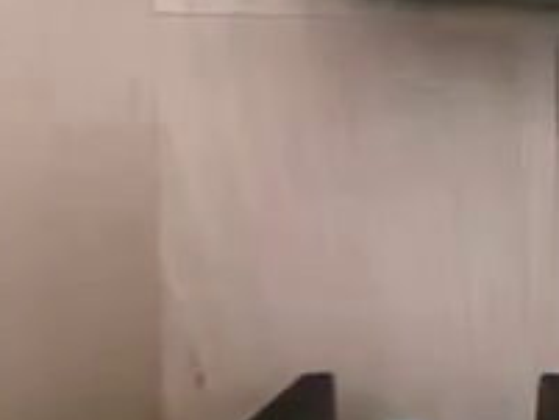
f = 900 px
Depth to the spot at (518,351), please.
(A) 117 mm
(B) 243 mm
A
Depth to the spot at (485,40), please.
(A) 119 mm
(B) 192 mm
A
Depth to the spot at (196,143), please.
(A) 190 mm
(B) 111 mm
B
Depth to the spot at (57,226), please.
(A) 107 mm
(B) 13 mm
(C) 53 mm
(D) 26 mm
A
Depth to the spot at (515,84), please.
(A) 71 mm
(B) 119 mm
B
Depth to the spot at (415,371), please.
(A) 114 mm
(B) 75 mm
A
